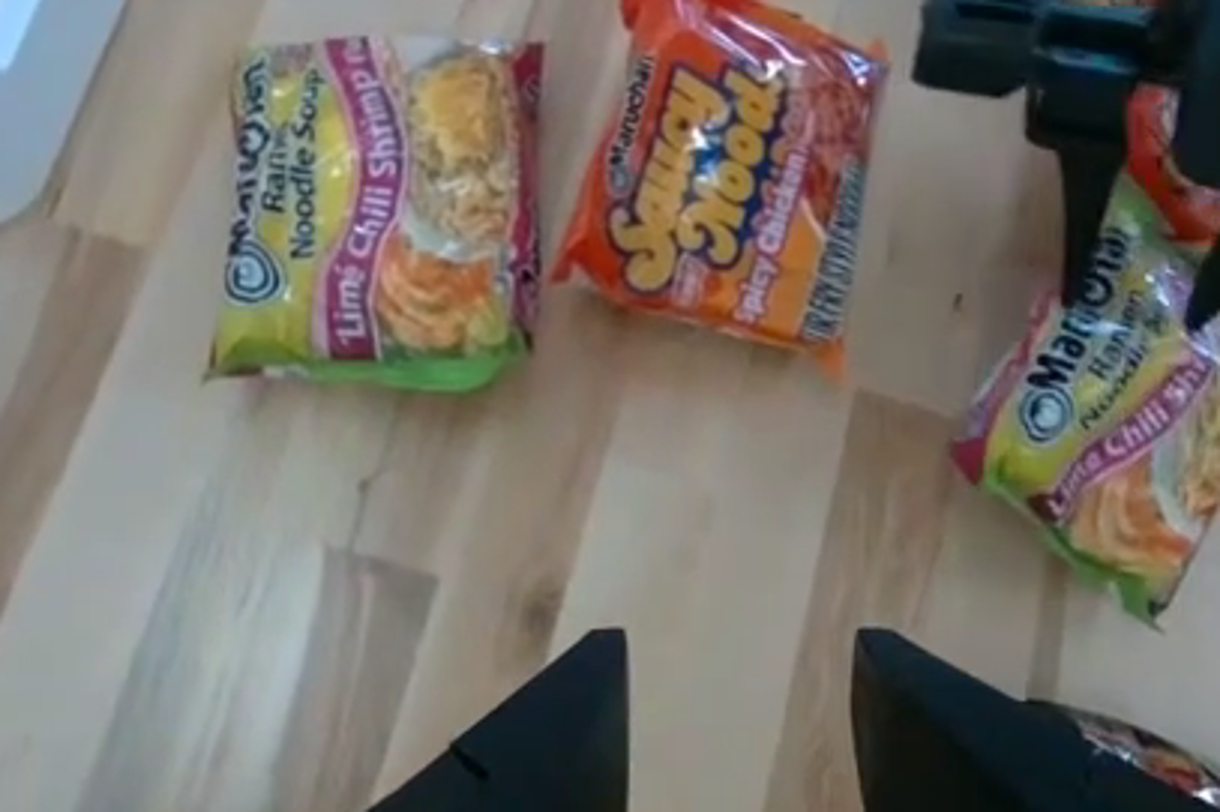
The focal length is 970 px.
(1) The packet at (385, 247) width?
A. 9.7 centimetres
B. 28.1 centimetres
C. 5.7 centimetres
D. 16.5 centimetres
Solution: A
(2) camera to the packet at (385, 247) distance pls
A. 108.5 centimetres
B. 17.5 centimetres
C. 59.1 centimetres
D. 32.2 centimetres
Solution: D
